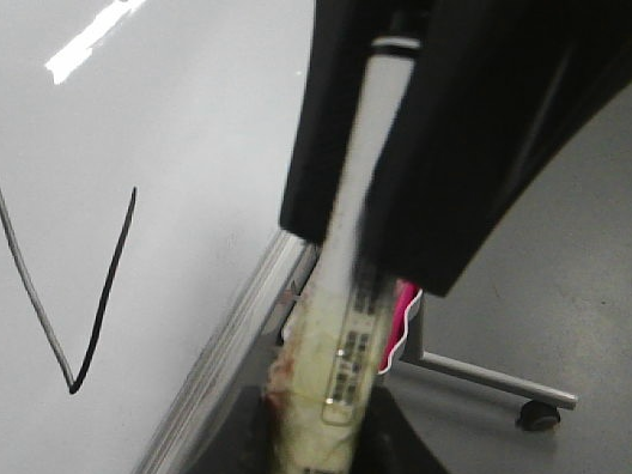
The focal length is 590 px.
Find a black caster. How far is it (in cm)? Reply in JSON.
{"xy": [540, 414], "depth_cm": 106.0}
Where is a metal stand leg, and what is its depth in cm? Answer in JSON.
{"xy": [493, 381], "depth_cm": 107.8}
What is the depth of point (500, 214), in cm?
10.4
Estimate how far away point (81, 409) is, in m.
0.22
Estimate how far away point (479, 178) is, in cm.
10.0
